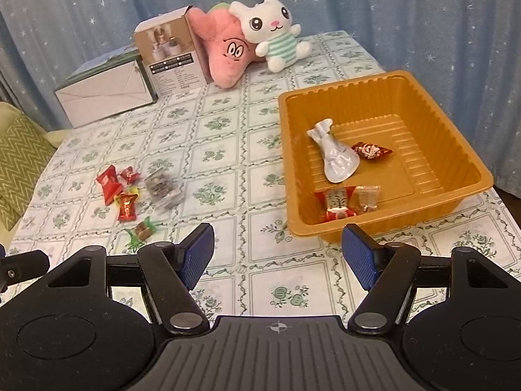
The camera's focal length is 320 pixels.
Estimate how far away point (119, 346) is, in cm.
4.5
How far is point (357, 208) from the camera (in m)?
0.348
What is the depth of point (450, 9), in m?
0.746
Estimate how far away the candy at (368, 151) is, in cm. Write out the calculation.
True size ≈ 4.9 cm
Edges: (351, 147), (386, 155)
Apparent size = √((386 − 351)² + (155 − 147)²) = 36 px
Distance from the camera = focal length × true size / apparent size = 320 × 4.9 / 36 = 43.6 cm
